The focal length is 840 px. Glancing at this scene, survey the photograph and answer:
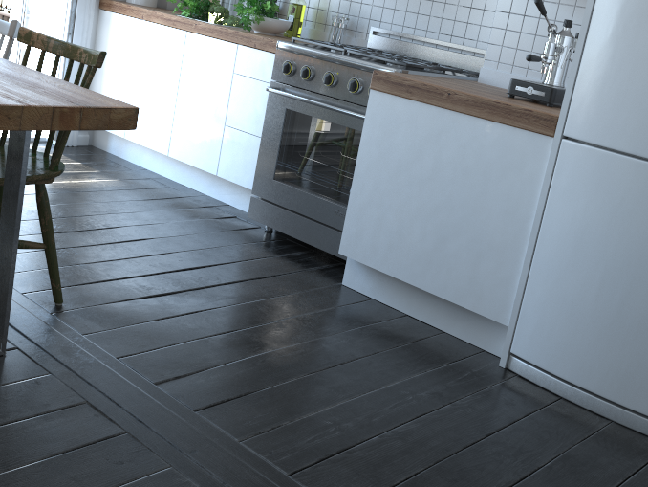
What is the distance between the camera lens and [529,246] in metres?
2.79

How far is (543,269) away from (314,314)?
0.83 meters

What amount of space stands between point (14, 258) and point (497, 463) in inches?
54.7

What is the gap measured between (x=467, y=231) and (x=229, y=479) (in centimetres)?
135

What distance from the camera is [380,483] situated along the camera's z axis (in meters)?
2.07

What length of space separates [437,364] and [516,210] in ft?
1.90

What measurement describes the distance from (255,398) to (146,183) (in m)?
2.33

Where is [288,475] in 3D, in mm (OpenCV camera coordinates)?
(-84, 546, 2040)

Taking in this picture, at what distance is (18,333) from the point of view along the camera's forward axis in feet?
8.15

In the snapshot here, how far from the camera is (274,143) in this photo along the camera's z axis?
3.78 meters

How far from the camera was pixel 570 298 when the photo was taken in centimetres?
270

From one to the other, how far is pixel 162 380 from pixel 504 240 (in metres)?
1.23

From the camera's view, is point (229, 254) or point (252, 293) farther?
point (229, 254)

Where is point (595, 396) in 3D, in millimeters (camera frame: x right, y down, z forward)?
(859, 480, 2682)

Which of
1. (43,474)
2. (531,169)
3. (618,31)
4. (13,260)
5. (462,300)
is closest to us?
(43,474)

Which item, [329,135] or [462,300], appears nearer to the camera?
[462,300]

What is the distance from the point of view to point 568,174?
267cm

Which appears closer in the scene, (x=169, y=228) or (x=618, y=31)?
(x=618, y=31)

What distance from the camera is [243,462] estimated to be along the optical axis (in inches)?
80.3

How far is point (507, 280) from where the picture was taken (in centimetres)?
287

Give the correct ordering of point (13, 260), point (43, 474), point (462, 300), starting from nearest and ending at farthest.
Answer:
point (43, 474), point (13, 260), point (462, 300)

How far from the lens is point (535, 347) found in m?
2.81

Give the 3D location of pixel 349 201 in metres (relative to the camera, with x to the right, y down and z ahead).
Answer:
(0.10, -0.17, 3.29)
